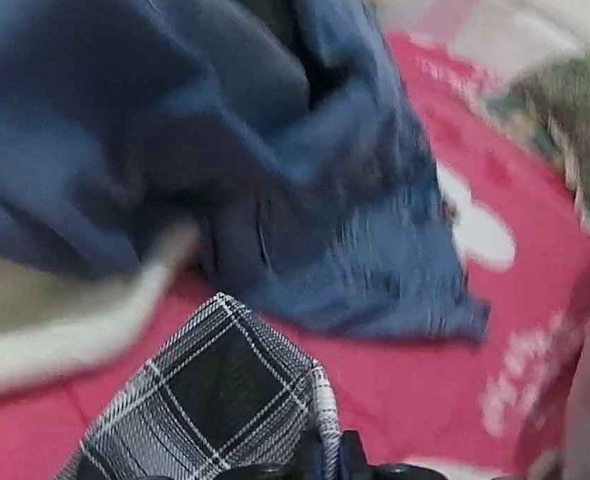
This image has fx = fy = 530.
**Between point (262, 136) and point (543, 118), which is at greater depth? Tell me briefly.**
Between point (262, 136) and point (543, 118), the more distant from the lens is point (543, 118).

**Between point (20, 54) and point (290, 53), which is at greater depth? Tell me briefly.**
Between point (20, 54) and point (290, 53), the more distant from the lens is point (290, 53).

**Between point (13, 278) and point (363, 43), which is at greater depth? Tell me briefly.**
Between point (13, 278) and point (363, 43), the more distant from the lens is point (363, 43).

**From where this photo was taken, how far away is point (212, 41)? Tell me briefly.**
Point (212, 41) is at a depth of 8.4 in.

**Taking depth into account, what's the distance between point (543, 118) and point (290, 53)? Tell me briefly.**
A string stretched from point (543, 118) to point (290, 53) would measure 28.5 in.

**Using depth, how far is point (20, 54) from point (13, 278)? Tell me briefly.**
The estimated distance from point (13, 278) to point (20, 54) is 3.6 in.

